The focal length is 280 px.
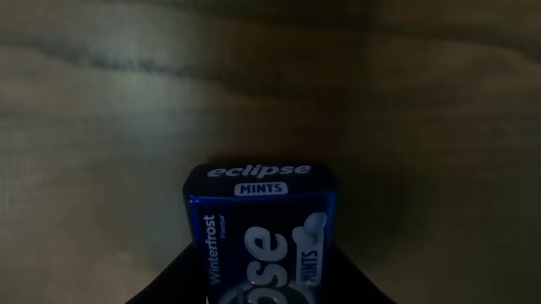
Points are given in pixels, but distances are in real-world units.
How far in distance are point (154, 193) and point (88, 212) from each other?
2.5 cm

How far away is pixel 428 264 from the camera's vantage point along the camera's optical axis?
109 millimetres

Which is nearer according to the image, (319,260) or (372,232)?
(319,260)

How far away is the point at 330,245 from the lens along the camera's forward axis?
0.233ft

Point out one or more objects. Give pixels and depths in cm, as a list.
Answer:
- mint box (263, 228): 6.7 cm

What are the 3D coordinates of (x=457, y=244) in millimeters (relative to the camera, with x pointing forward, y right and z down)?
(106, 73, 35)

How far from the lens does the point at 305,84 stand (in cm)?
8.4

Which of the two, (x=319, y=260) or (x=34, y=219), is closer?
(x=319, y=260)

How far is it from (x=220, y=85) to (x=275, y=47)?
20 millimetres

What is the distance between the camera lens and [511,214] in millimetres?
102

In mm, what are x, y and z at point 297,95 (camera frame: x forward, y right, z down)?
(84, 9, -18)

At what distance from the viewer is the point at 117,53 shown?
3.09 inches

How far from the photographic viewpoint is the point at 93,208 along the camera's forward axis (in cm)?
9.5

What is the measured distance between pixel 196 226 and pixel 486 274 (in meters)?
0.118

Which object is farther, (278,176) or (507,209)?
(507,209)

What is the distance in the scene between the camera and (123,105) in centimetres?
8.4

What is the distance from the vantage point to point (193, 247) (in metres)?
0.076

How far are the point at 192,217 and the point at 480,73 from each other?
9.4 cm
